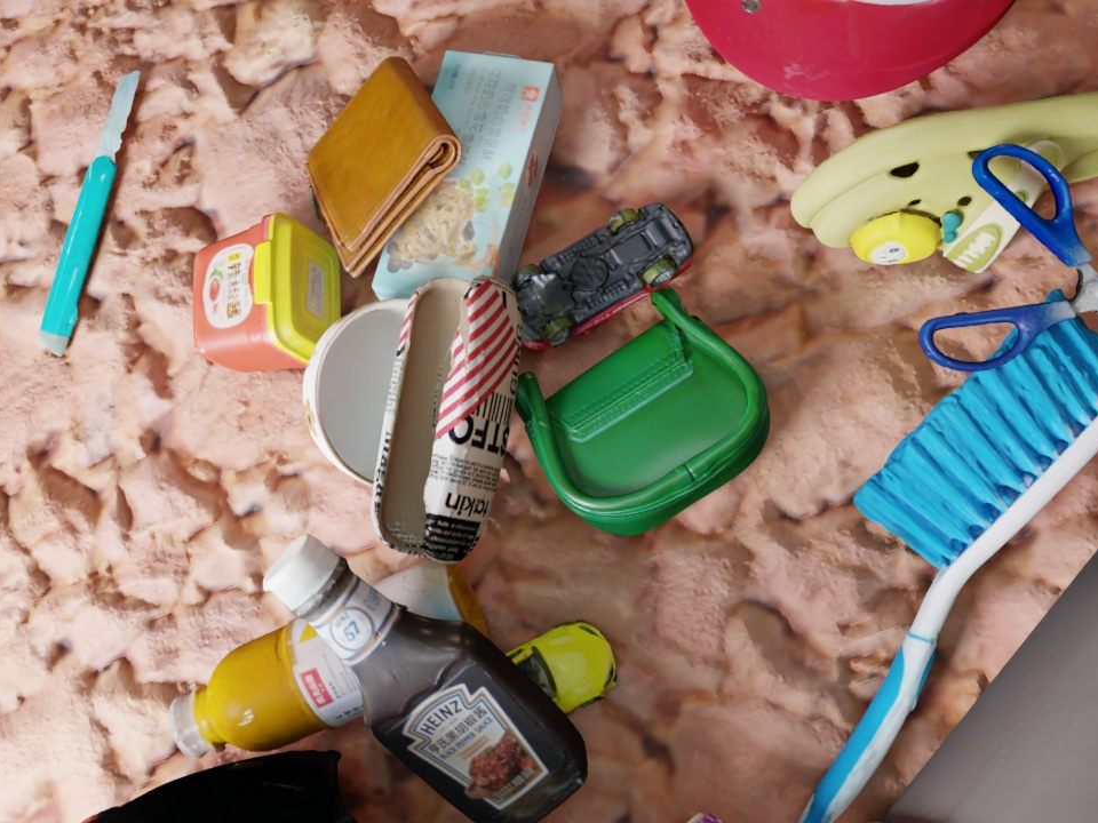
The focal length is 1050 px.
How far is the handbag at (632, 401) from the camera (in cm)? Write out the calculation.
Endpoints: (546, 478), (742, 356)
Actual size: about 13.3 cm
Apparent size = sqrt((742 - 546)^2 + (478 - 356)^2) = 231 px
Distance = focal length * actual size / apparent size = 1050 * 13.3 / 231 = 60.5 cm
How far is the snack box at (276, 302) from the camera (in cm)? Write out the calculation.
Endpoints: (267, 215), (267, 371)
Actual size: about 10.1 cm
Apparent size = 371 - 215 = 156 px
Distance = focal length * actual size / apparent size = 1050 * 10.1 / 156 = 68.0 cm
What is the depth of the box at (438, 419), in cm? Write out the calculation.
Endpoints: (477, 277), (425, 557)
Actual size: about 16.4 cm
Apparent size = sqrt((477 - 425)^2 + (557 - 277)^2) = 285 px
Distance = focal length * actual size / apparent size = 1050 * 16.4 / 285 = 60.4 cm
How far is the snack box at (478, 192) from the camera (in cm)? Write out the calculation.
Endpoints: (478, 53), (407, 297)
Actual size: about 16.3 cm
Apparent size = sqrt((478 - 407)^2 + (297 - 53)^2) = 254 px
Distance = focal length * actual size / apparent size = 1050 * 16.3 / 254 = 67.4 cm
